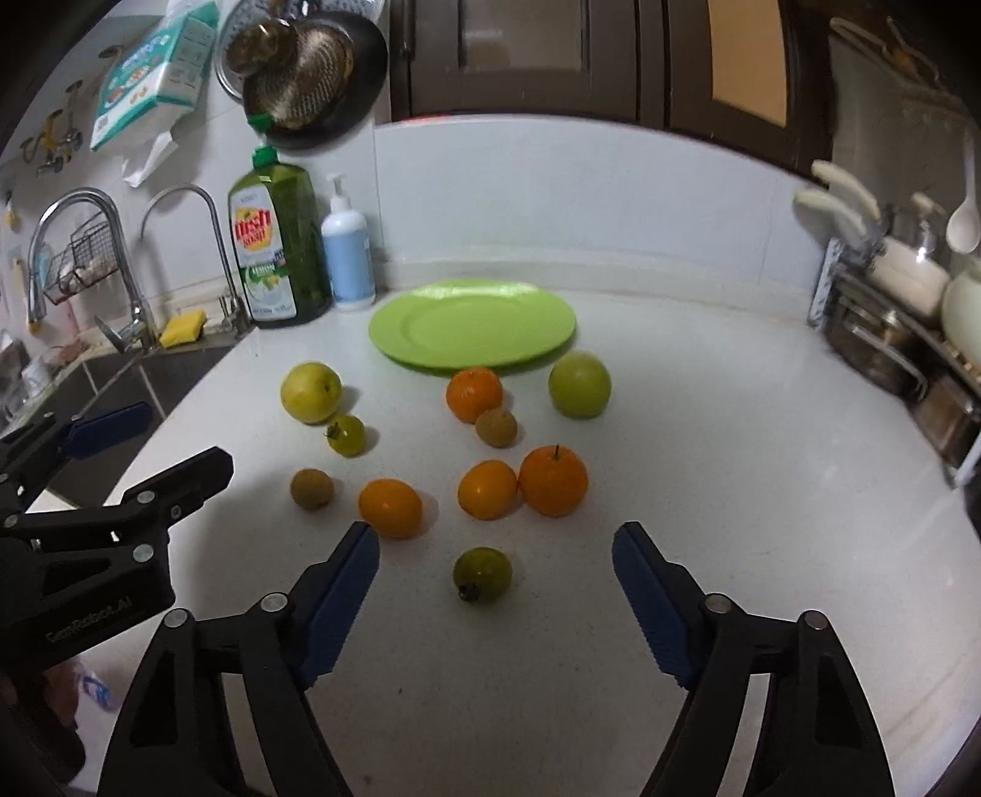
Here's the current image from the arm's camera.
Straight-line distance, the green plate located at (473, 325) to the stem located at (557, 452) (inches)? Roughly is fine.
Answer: Roughly 10 inches.
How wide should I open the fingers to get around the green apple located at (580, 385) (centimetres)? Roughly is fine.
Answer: Roughly 5 centimetres.
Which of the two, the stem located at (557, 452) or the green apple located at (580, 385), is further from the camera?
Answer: I think the green apple.
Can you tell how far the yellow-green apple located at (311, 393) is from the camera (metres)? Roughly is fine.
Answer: Estimated at 0.26 metres.
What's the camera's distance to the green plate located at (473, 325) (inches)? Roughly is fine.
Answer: Maybe 16 inches.
